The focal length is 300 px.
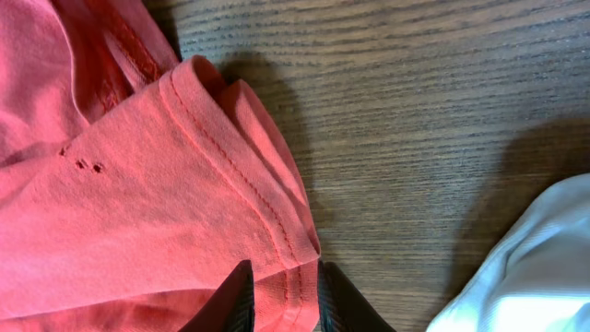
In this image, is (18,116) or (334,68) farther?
(18,116)

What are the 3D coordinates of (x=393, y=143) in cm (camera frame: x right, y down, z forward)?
(3.6, -0.8, 10.6)

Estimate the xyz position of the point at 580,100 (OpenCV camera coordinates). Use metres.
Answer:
(0.088, -0.020, 0.090)

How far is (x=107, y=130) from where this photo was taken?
0.100m

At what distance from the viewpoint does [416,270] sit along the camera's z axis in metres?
0.122

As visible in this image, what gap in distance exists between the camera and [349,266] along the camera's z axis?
0.418 ft

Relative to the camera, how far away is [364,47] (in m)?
0.097

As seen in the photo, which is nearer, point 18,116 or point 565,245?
point 565,245

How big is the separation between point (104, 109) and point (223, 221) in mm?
63

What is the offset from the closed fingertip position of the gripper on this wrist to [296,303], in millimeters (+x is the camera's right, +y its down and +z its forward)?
(2, 22, 27)

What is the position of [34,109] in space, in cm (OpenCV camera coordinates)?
(-10.9, -2.4, 12.5)

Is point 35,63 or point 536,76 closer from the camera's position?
point 536,76

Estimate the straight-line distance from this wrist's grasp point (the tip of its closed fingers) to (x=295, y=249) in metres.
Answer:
0.015

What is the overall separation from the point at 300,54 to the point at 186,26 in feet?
0.136

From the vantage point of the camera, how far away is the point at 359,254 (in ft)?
0.409

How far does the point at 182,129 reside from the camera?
0.312 feet

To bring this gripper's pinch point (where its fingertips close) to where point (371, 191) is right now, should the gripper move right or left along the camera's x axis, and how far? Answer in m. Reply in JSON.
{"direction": "right", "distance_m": 0.030}

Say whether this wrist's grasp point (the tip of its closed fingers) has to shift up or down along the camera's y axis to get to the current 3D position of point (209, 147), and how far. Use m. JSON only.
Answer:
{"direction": "up", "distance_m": 0.041}

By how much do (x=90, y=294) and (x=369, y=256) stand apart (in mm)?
130

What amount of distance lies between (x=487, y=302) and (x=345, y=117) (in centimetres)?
8.5

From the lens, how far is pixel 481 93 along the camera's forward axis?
3.73 inches

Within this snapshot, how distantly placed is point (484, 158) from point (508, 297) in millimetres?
47

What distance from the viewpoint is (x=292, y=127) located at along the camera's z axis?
111 millimetres

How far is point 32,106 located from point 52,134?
0.013m

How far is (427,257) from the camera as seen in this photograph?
0.119 metres
